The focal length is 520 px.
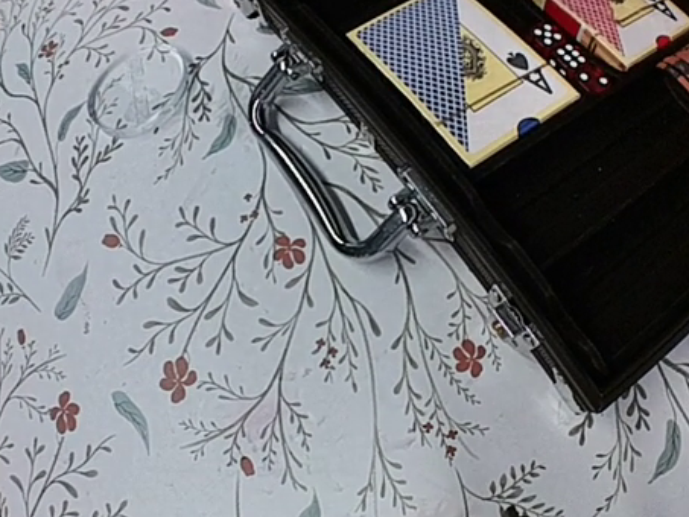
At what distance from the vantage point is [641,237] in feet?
0.606

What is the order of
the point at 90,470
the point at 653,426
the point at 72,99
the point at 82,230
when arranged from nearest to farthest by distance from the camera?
the point at 653,426 < the point at 90,470 < the point at 82,230 < the point at 72,99

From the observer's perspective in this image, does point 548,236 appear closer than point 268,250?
Yes

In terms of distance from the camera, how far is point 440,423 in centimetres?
19.3

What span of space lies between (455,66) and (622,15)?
97 mm

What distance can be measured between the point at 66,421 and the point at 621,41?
1.046 feet

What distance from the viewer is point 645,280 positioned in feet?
0.585

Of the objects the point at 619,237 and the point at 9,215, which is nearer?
the point at 619,237

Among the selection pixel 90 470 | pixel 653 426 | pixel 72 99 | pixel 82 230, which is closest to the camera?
pixel 653 426

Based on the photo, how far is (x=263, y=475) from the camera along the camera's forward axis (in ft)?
0.637

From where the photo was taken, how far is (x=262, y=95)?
0.233 metres

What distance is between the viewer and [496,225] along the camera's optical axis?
0.181 metres

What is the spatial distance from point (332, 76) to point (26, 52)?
0.240m

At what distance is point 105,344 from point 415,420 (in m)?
0.143

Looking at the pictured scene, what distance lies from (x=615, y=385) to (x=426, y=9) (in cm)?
18.5

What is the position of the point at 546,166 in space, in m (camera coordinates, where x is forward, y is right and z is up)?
(0.199, 0.082, 0.038)

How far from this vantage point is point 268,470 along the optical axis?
7.67 inches

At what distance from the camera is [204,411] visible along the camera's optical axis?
0.674ft

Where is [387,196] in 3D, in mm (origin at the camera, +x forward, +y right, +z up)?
(226, 19, 27)

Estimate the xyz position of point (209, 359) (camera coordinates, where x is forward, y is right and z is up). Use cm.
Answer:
(21.2, -5.8, -4.3)

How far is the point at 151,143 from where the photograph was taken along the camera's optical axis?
252 millimetres

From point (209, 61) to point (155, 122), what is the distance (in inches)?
1.80

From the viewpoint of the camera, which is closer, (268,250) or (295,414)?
(295,414)
